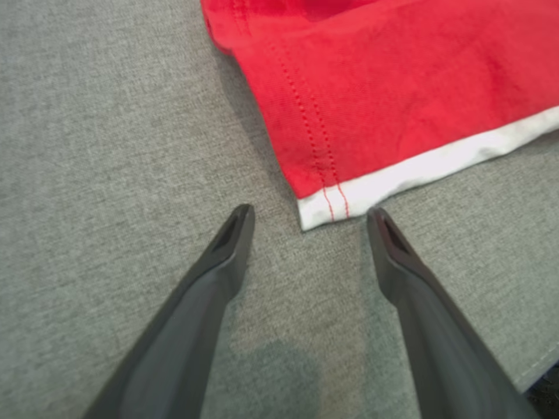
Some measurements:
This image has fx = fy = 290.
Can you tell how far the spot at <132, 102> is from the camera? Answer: 4.4in
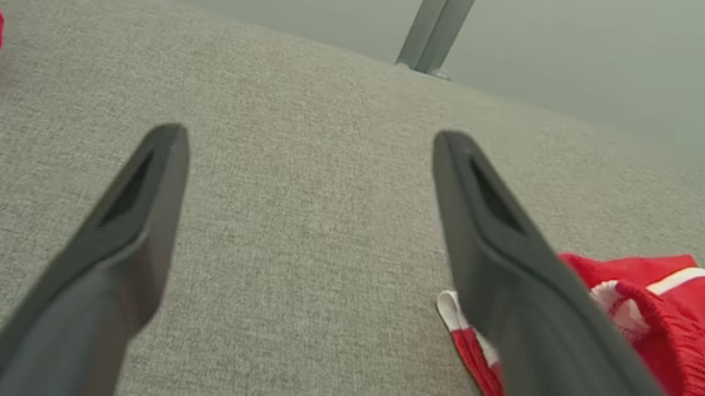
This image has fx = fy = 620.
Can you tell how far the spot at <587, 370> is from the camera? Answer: 2.9in
